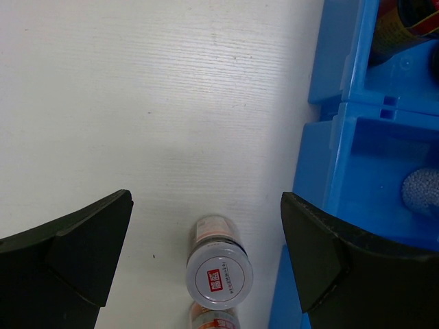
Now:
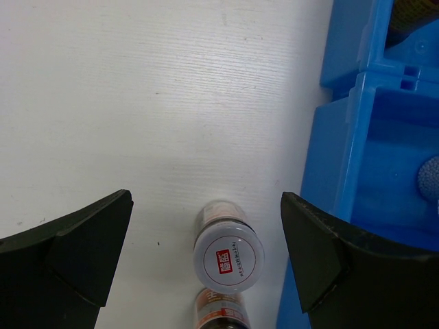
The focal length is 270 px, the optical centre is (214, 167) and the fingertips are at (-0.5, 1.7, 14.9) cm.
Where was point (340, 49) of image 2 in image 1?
[326, 70]
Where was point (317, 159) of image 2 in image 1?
[305, 176]
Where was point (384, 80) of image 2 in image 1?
[364, 110]
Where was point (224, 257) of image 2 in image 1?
[214, 276]
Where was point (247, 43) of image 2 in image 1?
[236, 62]
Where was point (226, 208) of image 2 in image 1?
[217, 224]
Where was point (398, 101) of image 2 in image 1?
[380, 125]
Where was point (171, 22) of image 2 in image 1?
[161, 42]
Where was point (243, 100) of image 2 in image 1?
[233, 118]
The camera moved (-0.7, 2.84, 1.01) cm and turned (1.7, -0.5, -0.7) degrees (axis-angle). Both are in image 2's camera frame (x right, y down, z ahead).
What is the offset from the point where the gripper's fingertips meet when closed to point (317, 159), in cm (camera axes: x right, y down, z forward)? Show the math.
Match in image 1: (305, 176)
Lens distortion: small
Without the rotation = (305, 176) rotated by (-1.7, 0.5, 0.7) degrees = (308, 185)
Shift in y = 185 - 159 = 26 px
Pixels from centre = 185 - 167 = 18 px
Depth = (focal length * move down - pixels from centre * move ahead) / shift = (270 * 2.84 - 18 * 1.01) / 26 = (766.8 - 18.18) / 26 = 748.62 / 26 = 28.8 cm
Right of the camera = (x - centre x) * depth / focal length = (317 - 214) * 28.8 / 270 = 11.0 cm
Down from the camera = (y - centre y) * depth / focal length = (159 - 167) * 28.8 / 270 = -0.9 cm
From the fingertips = (right, down, depth) - fingertips = (11.0, -0.9, 28.8) - (-0.5, 1.7, 14.9) = (11.5, -2.6, 13.9) cm
Between the fingers? no
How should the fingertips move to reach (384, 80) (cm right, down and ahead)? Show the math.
Match in image 1: (364, 110)
Lens distortion: small
Without the rotation = (364, 110) rotated by (-1.7, 0.5, 0.7) degrees = (367, 120)
Shift in y = 120 - 80 = 40 px
Pixels from centre = 120 - 167 = -47 px
Depth = (focal length * move down - pixels from centre * move ahead) / shift = (270 * 2.84 - (-47) * 1.01) / 40 = (766.8 - (-47.47)) / 40 = 814.27 / 40 = 20.4 cm
Right of the camera ~ 13.0 cm
Down from the camera ~ -6.6 cm
From the fingertips = (right, down, depth) - fingertips = (13.0, -6.6, 20.4) - (-0.5, 1.7, 14.9) = (13.5, -8.3, 5.5) cm
Between the fingers? no
